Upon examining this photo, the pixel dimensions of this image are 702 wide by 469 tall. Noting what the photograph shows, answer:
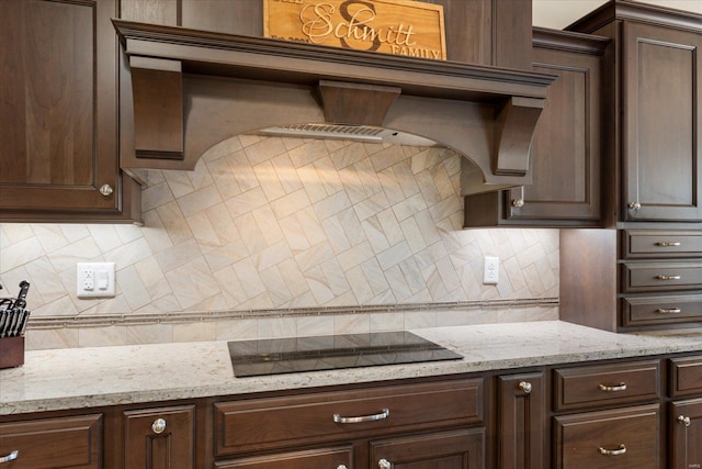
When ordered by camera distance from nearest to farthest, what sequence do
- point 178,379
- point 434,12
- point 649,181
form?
point 178,379 → point 434,12 → point 649,181

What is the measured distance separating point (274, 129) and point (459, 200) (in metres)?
0.93

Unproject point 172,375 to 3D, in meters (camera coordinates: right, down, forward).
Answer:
(-0.53, 0.42, 1.37)

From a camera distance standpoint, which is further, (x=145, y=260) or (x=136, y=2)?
(x=145, y=260)

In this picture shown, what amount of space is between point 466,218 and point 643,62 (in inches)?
39.3

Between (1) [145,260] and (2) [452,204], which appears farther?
(2) [452,204]

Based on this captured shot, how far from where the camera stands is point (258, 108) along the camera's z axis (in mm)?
1491

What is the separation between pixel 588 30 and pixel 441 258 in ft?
4.08

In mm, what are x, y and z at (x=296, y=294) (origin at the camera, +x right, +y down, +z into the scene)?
(-230, 256, 1933)

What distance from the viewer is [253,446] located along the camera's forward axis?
1.32 metres

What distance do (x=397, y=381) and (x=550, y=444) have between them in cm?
65

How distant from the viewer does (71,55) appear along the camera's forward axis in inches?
55.5

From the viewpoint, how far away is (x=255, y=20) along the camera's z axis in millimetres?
1464

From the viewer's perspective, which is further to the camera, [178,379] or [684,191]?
[684,191]

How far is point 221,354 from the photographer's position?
162 centimetres

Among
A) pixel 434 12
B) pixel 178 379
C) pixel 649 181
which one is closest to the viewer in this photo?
pixel 178 379

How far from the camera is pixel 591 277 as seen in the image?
209 centimetres

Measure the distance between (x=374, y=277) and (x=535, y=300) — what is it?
86cm

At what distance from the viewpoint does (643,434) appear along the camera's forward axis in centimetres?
174

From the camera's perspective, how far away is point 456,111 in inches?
66.7

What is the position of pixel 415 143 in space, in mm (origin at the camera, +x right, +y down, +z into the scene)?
(284, -403, 2020)

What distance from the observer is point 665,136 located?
2006mm

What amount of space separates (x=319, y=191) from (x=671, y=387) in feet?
5.27
